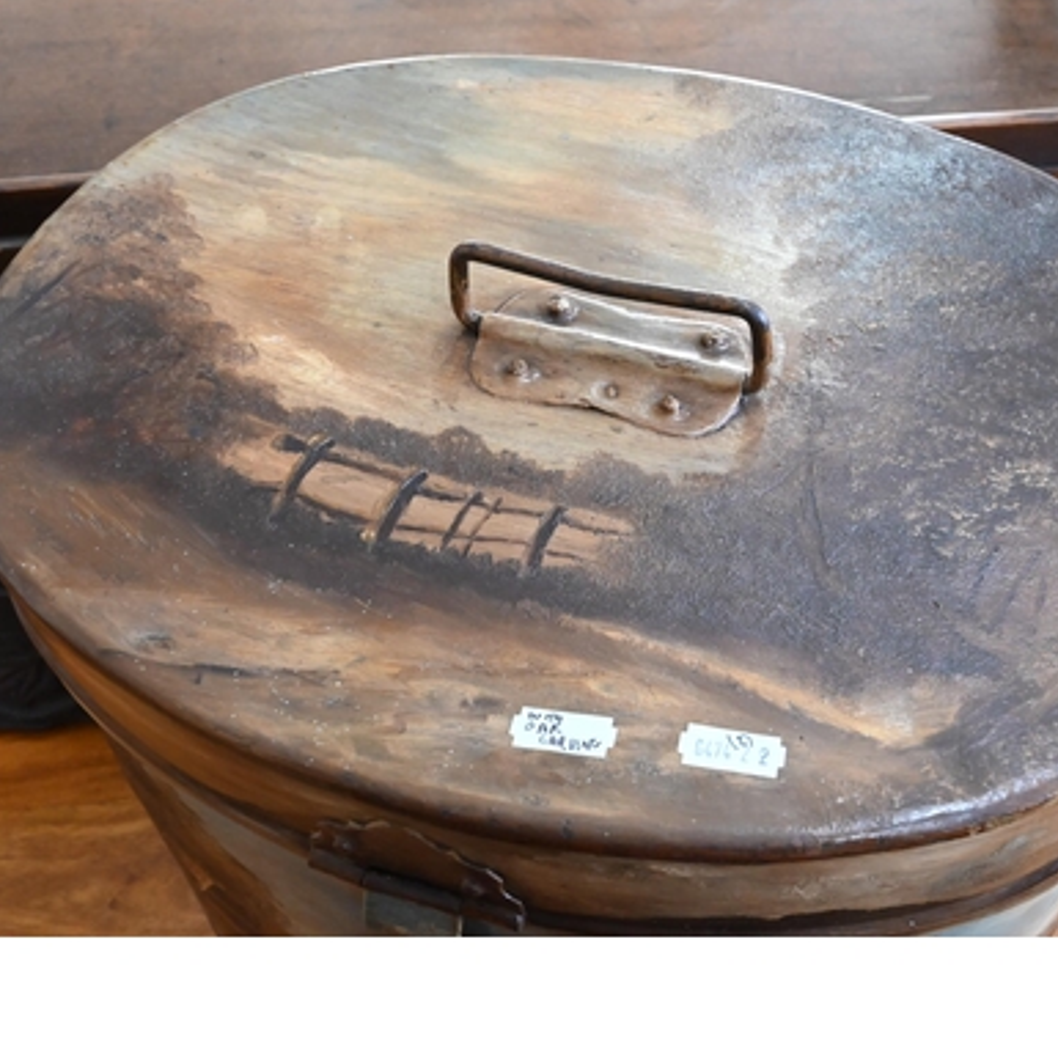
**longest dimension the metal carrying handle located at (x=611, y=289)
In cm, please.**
9.9 cm

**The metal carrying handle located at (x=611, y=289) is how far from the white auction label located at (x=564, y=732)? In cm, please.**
13.7 cm

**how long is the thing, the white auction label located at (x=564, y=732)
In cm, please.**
2.9 cm

